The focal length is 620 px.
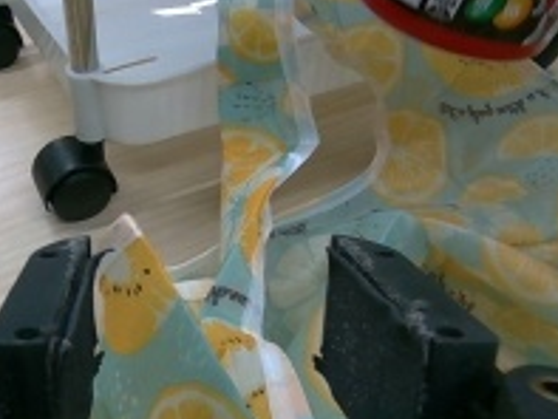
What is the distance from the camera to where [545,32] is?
7.64 inches

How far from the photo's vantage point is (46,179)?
0.276 metres

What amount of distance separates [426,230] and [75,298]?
0.562ft

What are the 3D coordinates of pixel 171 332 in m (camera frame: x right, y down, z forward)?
(-0.022, 0.025, 0.124)

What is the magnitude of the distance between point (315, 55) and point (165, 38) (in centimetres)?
10.5

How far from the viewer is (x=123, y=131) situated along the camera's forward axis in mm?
272

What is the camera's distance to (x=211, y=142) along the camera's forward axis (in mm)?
353

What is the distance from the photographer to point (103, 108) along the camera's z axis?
263 millimetres

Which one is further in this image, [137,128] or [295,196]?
[295,196]

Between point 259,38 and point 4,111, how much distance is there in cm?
18.6

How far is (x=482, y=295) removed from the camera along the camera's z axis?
0.235 m

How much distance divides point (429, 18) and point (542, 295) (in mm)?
106

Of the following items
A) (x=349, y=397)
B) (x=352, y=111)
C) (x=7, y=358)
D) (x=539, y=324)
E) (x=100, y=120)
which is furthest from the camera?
(x=352, y=111)

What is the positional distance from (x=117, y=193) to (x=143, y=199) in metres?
0.014

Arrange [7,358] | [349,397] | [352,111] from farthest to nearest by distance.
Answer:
[352,111]
[349,397]
[7,358]

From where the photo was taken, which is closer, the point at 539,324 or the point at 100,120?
the point at 539,324

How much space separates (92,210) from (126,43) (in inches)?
4.42

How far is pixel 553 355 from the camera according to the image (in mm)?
231

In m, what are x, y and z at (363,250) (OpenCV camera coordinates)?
(0.014, 0.007, 0.110)

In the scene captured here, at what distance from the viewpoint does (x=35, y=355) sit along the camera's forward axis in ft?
0.224

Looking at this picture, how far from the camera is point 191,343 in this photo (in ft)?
0.402

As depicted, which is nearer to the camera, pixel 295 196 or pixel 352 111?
pixel 295 196

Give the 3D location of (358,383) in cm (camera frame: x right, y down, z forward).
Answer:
(1.1, 2.6, 9.5)
